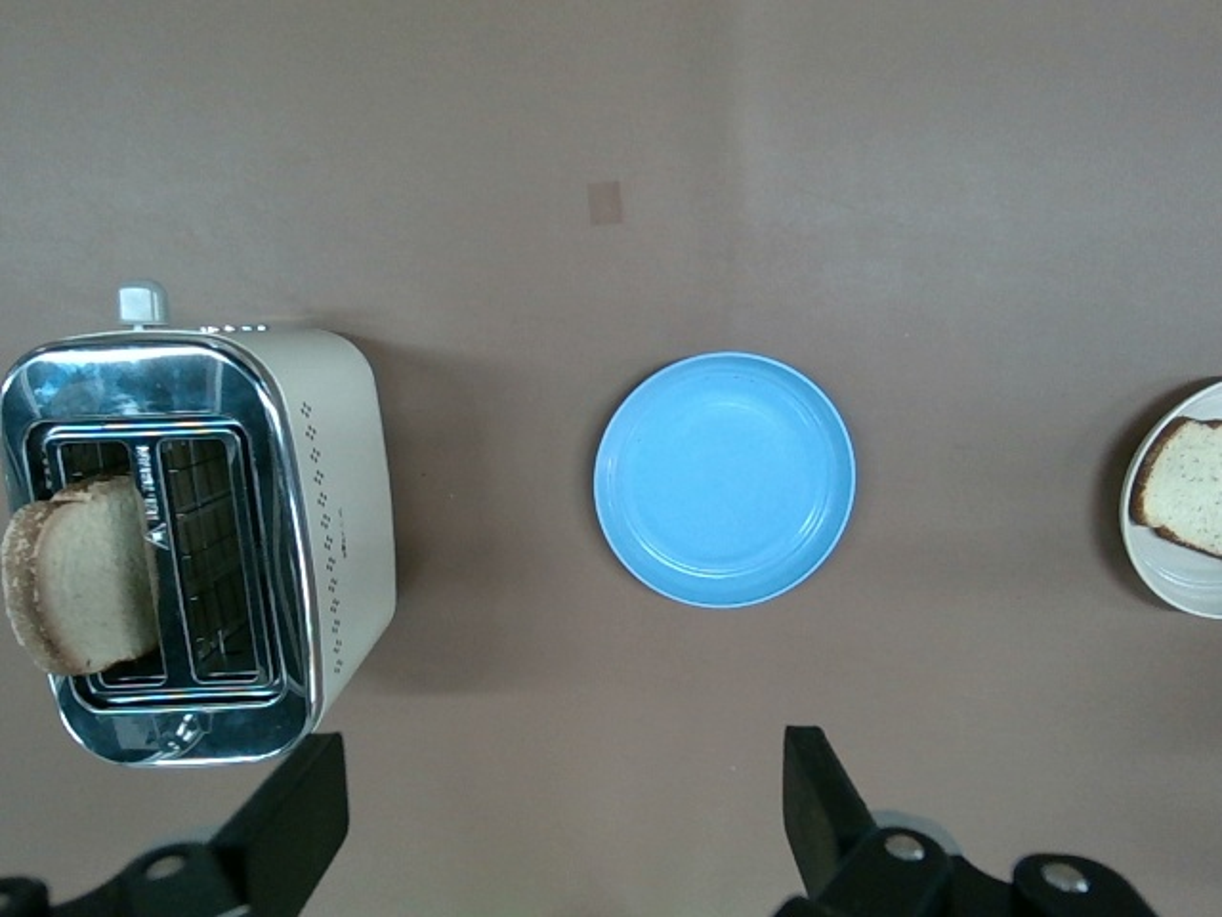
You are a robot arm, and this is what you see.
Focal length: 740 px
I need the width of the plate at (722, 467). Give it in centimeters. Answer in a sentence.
The width across the plate at (722, 467) works out to 19.9cm.
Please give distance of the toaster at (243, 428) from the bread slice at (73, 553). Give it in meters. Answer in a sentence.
The vector from the toaster at (243, 428) to the bread slice at (73, 553) has a length of 0.104m.
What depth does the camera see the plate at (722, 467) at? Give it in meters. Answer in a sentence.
The plate at (722, 467) appears at a camera distance of 0.576m.
